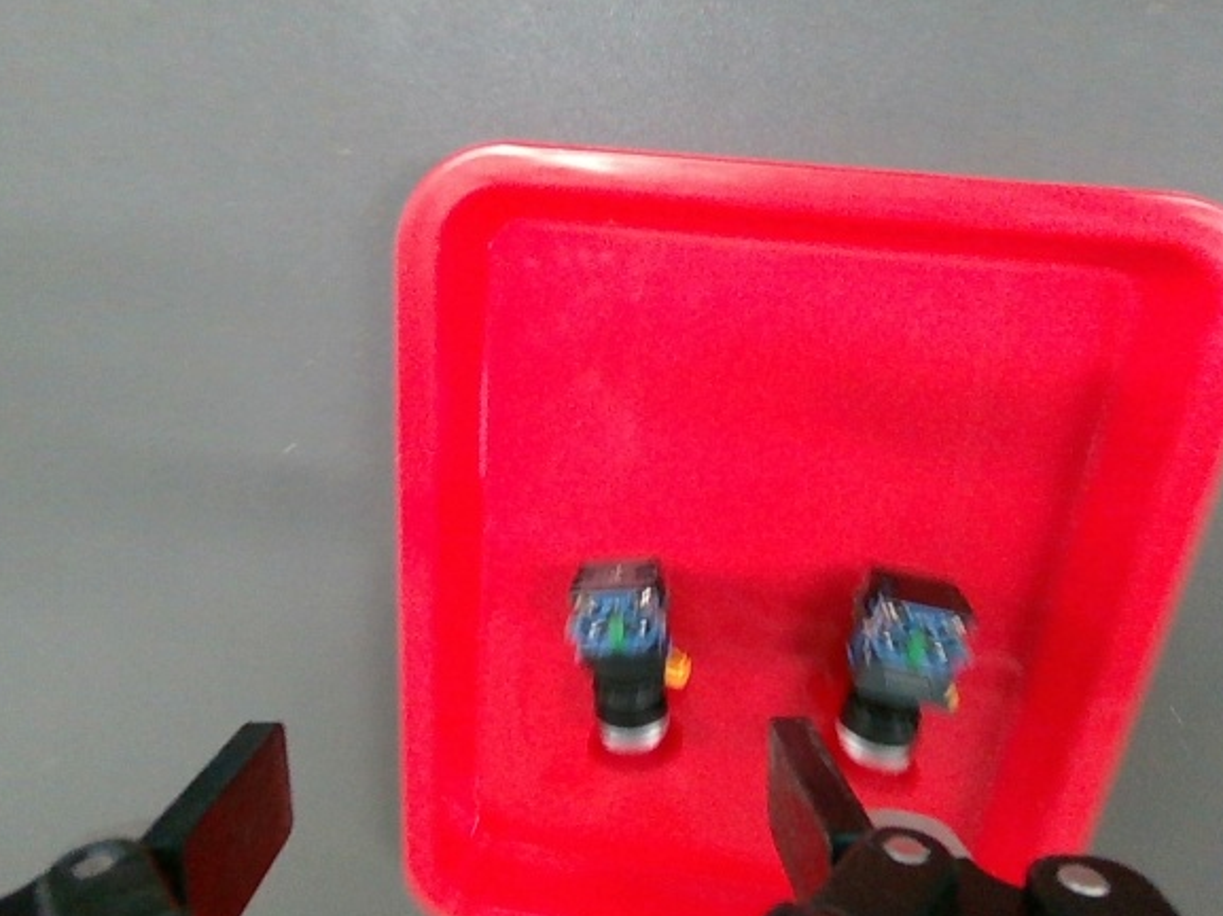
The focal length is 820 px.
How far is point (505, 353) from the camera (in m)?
0.301
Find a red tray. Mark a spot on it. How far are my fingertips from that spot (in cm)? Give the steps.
Where the fingertips would meet: at (531, 773), depth ≈ 16.4 cm
Red tray: at (747, 370), depth ≈ 29.1 cm
Forward = object depth − fingertip depth = 29.1 − 16.4 = 12.7 cm
Right of the fingertips ≈ 6.8 cm
Down from the fingertips ≈ -9.5 cm
Distance = √(forward² + right² + down²) = √(12.7² + 6.8² + (-9.5)²) = 17.3 cm
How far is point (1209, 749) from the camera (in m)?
0.313
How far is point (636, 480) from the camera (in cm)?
31.1
